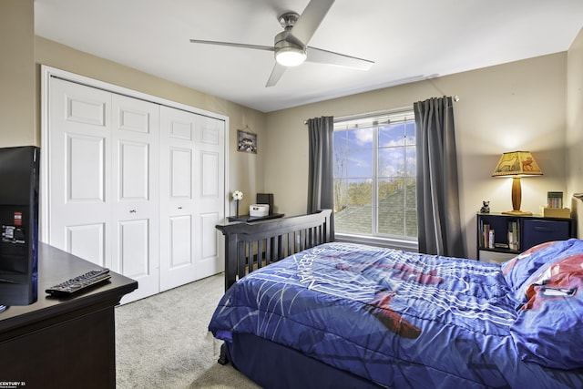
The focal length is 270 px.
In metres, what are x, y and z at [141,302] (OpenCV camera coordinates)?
(-1.61, 1.16, 2.91)

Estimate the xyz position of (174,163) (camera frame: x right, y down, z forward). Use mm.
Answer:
(-1424, -377, 3307)

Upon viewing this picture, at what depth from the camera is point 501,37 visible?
227 cm

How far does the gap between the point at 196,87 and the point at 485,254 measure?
373cm

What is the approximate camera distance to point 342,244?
2777 mm

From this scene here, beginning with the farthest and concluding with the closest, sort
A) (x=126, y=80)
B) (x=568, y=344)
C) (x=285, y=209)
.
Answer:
(x=285, y=209) > (x=126, y=80) > (x=568, y=344)

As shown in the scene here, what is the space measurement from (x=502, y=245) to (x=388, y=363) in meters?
2.15

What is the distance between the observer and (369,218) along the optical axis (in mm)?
3668

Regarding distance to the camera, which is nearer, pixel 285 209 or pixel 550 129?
pixel 550 129

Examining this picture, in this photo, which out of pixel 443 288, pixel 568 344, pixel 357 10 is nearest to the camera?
pixel 568 344

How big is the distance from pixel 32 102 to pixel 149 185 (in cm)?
135

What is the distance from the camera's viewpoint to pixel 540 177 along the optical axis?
259cm

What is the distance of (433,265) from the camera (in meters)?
2.04

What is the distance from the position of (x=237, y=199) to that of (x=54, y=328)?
10.6ft

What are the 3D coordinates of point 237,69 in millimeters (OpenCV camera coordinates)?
(-578, -1332, 2900)

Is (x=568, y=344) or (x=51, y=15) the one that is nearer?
(x=568, y=344)

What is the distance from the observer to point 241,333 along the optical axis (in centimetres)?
175

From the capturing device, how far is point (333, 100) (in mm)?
3848

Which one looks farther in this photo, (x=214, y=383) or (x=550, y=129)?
(x=550, y=129)

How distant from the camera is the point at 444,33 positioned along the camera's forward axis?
7.23 feet

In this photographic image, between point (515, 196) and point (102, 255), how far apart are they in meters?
4.03

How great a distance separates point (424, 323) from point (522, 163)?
82.1 inches

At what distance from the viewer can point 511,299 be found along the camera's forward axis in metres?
1.40
